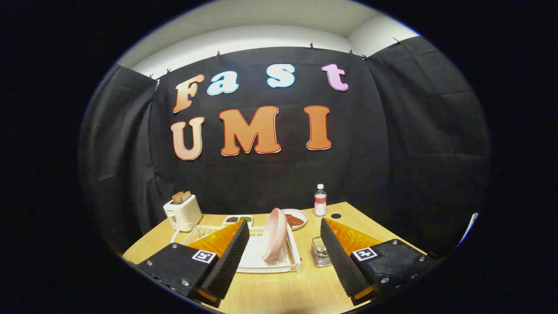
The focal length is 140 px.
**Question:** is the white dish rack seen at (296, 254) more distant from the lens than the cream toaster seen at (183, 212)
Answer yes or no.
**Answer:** no

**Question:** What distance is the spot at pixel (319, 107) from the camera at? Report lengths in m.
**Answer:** 0.784

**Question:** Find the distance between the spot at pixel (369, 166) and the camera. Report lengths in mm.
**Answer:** 799

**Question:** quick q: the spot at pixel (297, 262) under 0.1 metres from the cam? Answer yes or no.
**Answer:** no

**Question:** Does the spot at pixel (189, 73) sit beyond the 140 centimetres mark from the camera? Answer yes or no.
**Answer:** no

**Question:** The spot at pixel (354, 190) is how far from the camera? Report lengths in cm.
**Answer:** 83.7

